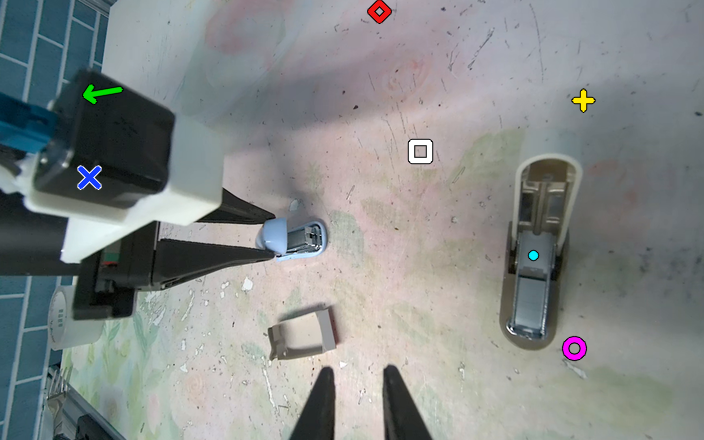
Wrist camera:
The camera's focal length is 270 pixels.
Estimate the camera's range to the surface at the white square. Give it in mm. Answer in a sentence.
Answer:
From where the picture was taken, the surface at the white square is about 204 millimetres away.
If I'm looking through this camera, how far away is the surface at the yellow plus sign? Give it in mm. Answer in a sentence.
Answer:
The camera is separated from the surface at the yellow plus sign by 158 millimetres.
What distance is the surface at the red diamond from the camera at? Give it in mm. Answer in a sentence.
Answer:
The camera's distance to the surface at the red diamond comes out to 237 millimetres.
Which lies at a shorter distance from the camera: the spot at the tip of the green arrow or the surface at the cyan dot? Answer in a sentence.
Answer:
Of the spot at the tip of the green arrow and the surface at the cyan dot, the camera is closer to the spot at the tip of the green arrow.
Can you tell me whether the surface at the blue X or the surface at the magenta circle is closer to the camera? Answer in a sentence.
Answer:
Comparing how far the surface at the blue X and the surface at the magenta circle are from the camera, the nearer is the surface at the blue X.
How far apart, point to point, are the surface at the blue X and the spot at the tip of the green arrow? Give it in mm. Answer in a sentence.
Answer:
The Euclidean distance from the surface at the blue X to the spot at the tip of the green arrow measures 21 millimetres.
